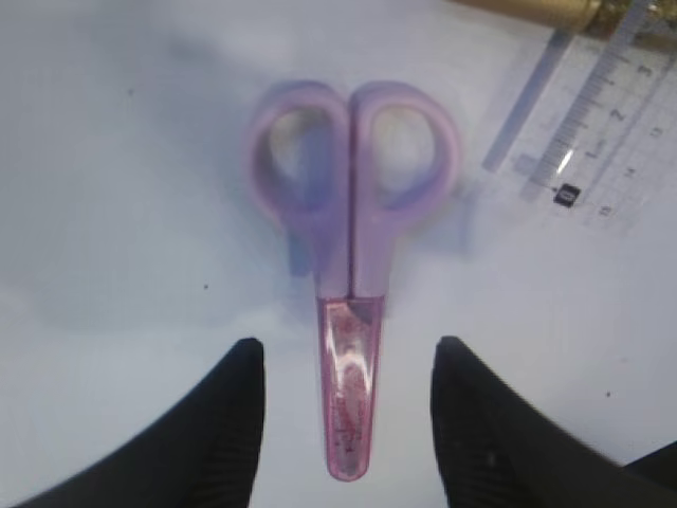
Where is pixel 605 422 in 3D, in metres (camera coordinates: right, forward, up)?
(0.086, 0.170, -0.060)

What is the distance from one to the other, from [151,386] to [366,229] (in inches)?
3.19

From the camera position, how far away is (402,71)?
0.122 m

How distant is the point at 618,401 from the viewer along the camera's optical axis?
0.546ft

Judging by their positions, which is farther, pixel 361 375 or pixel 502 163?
pixel 361 375

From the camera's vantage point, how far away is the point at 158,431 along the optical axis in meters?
0.080

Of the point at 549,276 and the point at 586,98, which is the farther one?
the point at 549,276

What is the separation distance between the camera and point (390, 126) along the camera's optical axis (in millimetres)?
127

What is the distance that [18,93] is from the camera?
0.120 m

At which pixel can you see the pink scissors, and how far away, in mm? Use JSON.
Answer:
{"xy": [351, 266], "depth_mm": 139}

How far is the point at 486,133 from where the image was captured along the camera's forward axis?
129 millimetres

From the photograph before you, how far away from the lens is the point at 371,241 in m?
0.137

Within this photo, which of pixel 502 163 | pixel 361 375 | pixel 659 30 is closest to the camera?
pixel 659 30

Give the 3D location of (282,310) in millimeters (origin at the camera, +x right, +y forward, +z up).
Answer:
(-16, 147, -21)

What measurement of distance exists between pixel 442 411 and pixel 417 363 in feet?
0.164

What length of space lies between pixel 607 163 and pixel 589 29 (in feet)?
0.098

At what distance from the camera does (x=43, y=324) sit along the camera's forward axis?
0.478 feet

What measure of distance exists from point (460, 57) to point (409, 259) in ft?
0.174
